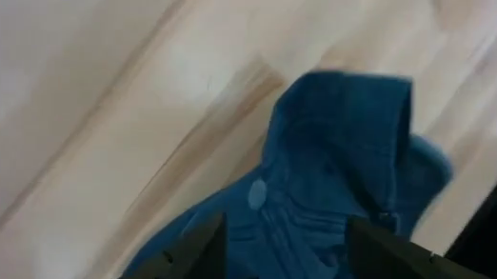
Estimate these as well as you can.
If the jaws kept going straight ahead, would they pass within 20 millimeters of the hat seen at 322,189?
no
How far is the hat seen at 322,189 from where the picture was taken in millimetres? No need to be exact.
205 millimeters
